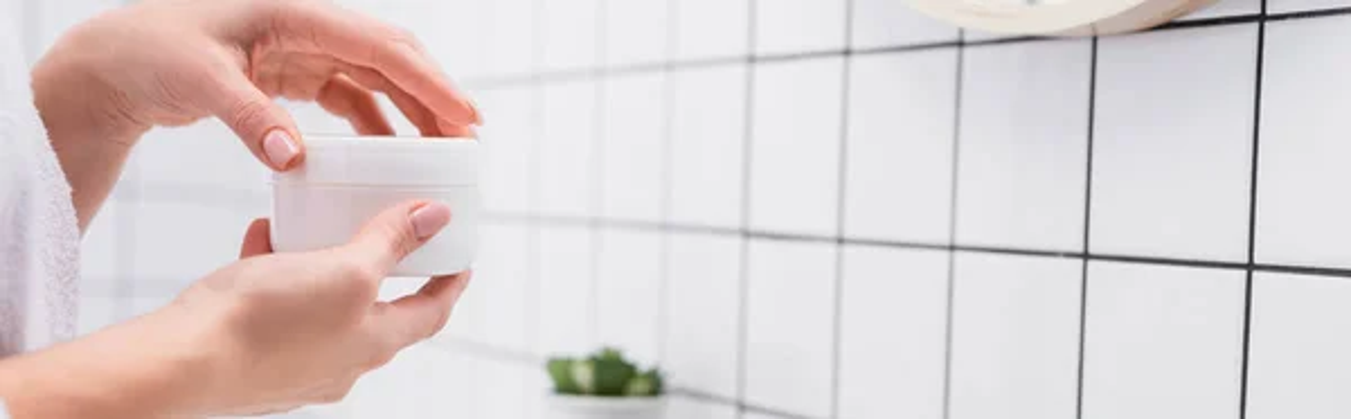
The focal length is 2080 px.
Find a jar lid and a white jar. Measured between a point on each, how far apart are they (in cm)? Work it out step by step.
Jar lid: at (386, 161), depth ≈ 85.6 cm
White jar: at (374, 190), depth ≈ 86.1 cm
Difference across the image ≈ 1.3 cm
Depth difference = 86.1 − 85.6 = 0.5 cm
Distance = √(difference across the image² + depth difference²) = √(1.3² + 0.5²) = 1.4 cm
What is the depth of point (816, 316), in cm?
108.5
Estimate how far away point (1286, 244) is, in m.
0.861
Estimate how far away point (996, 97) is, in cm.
97.3
